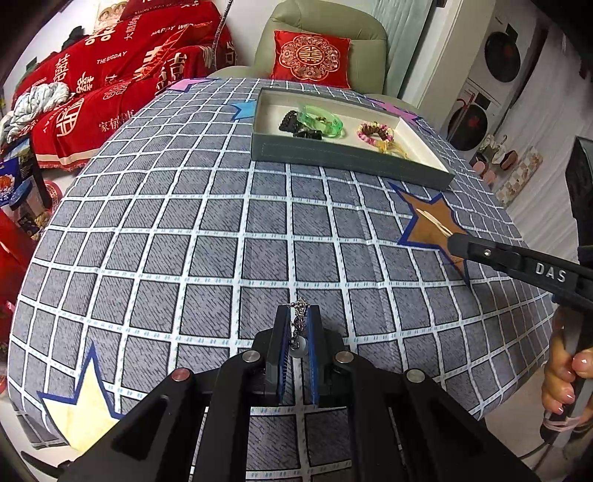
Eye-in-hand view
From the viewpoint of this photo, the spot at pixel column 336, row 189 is 233 millimetres away.
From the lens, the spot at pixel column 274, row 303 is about 151 millimetres away.
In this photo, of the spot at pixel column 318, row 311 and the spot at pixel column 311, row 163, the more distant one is the spot at pixel column 311, row 163.
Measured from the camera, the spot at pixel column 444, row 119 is 1090 millimetres away.
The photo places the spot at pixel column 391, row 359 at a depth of 141 millimetres.
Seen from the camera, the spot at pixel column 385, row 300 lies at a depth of 168 millimetres.
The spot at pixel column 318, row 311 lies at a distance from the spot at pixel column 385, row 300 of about 80 millimetres.
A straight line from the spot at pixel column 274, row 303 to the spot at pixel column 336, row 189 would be 141 millimetres long.
